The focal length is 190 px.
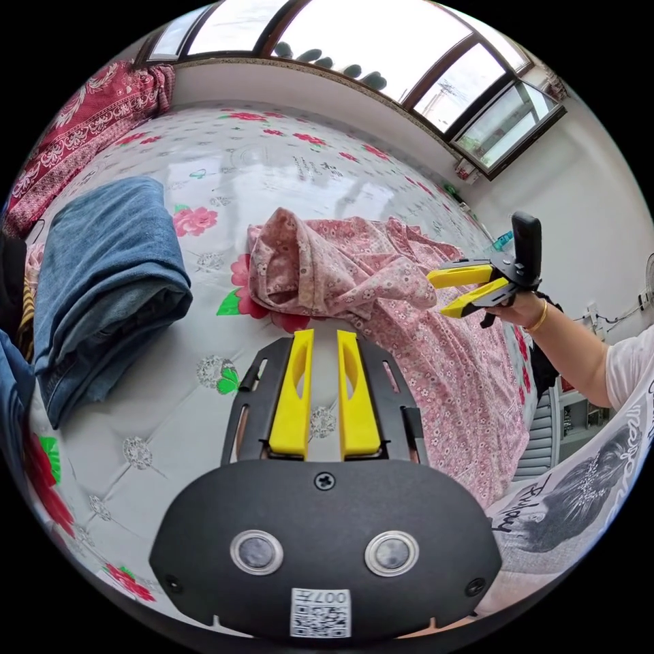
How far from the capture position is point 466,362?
30.6 centimetres

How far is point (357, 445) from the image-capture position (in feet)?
0.202

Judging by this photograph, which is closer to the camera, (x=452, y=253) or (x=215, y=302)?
(x=215, y=302)

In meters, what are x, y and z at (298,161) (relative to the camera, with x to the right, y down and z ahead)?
(-0.085, -0.459, 0.387)

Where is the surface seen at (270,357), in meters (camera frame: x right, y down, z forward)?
(-0.030, 0.012, 0.096)

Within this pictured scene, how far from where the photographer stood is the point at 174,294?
0.132 metres

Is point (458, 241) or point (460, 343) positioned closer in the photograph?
point (460, 343)

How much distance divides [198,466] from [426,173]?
204.8 cm

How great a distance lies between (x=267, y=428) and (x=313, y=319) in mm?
167

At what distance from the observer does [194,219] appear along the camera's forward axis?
206 millimetres

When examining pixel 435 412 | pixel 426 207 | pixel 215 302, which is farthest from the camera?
pixel 426 207

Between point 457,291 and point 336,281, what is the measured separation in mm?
345

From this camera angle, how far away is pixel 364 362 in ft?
0.317

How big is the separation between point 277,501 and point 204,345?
0.550 ft

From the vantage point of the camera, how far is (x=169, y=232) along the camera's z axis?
11.5 centimetres

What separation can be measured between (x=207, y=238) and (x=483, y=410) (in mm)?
542

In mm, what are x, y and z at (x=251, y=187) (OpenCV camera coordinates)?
(-143, -265, 275)

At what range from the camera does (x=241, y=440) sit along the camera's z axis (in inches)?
2.38

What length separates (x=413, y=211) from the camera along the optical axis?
1.742 ft

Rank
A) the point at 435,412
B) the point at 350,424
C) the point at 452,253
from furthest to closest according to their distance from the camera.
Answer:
the point at 452,253 → the point at 435,412 → the point at 350,424

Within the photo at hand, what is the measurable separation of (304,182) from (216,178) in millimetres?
187

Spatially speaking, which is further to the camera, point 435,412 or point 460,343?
point 460,343

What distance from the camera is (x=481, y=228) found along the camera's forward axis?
47.98 inches
